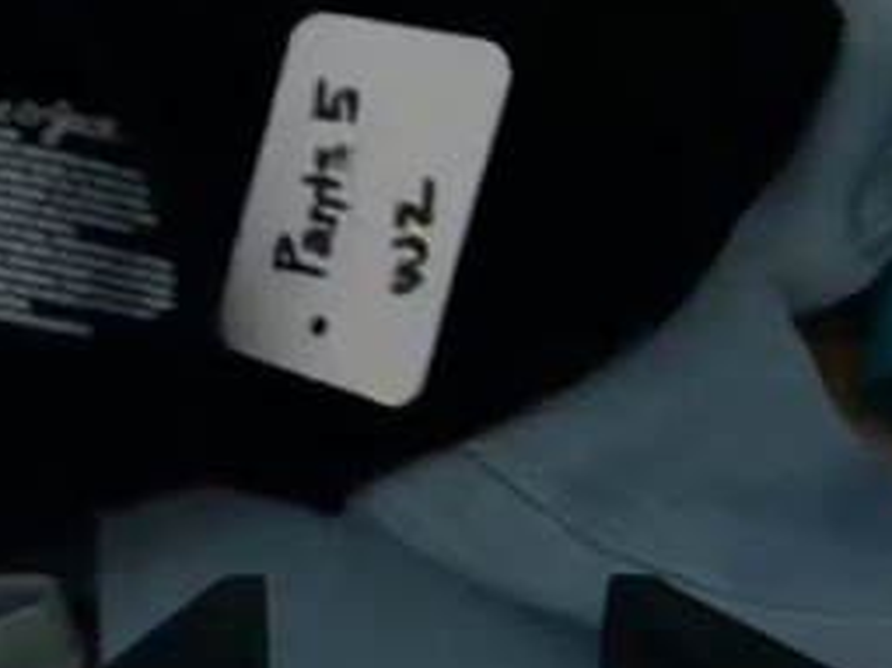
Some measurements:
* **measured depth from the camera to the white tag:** 16 cm.
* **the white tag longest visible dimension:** 5 cm.
